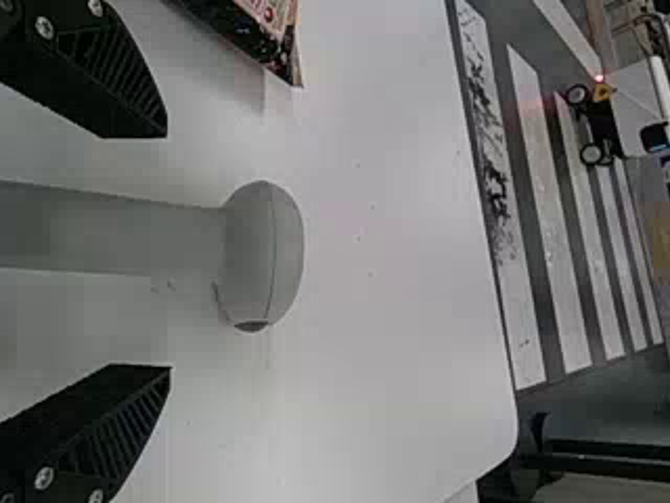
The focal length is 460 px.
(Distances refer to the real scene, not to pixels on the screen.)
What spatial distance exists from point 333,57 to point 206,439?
0.302 meters

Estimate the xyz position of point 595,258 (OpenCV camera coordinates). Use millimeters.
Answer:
(2135, 59, 3713)

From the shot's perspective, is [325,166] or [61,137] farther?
[325,166]

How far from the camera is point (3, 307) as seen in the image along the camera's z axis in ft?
0.591

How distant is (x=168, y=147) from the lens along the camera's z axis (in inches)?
9.74

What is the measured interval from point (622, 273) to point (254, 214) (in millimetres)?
5021

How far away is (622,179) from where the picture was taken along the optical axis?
529.9 cm

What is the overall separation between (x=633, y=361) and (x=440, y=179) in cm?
443.4

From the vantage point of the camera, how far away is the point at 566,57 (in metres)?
4.415

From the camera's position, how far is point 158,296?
0.745ft

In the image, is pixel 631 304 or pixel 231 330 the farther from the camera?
pixel 631 304

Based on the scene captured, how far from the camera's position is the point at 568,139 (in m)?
3.840

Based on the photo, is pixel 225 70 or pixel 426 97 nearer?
pixel 225 70

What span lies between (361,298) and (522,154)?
292.5 cm

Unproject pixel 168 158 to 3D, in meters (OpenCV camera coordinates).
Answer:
(-0.090, -0.051, 0.246)

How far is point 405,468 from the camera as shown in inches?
13.33

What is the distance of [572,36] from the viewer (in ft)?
15.879

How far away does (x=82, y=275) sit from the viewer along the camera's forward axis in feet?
0.663

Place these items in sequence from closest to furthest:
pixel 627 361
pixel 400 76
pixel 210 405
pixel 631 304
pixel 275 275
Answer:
pixel 275 275, pixel 210 405, pixel 400 76, pixel 627 361, pixel 631 304

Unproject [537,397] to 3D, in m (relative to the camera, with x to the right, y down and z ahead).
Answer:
(1.051, 0.758, 2.363)

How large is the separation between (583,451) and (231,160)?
2529 mm

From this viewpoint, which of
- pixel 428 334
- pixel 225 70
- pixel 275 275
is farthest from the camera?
pixel 428 334

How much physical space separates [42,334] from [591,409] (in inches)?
134.95
